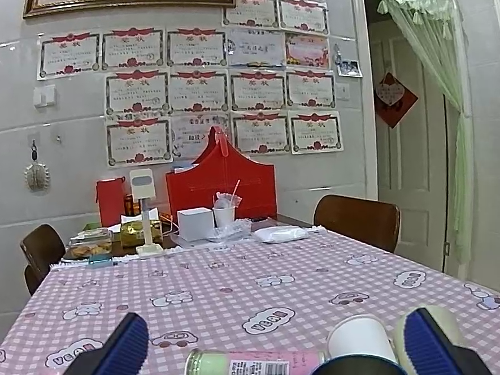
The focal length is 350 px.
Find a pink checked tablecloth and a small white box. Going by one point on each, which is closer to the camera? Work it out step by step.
Pink checked tablecloth: at (272, 293), depth ≈ 62.7 cm
Small white box: at (195, 226), depth ≈ 106.2 cm
Comparison: 62.7 < 106.2
Closer to the camera: pink checked tablecloth
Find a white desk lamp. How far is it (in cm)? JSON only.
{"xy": [143, 209], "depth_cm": 90.1}
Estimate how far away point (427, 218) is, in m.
2.391
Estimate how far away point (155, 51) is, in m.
1.284
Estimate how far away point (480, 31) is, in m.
1.804
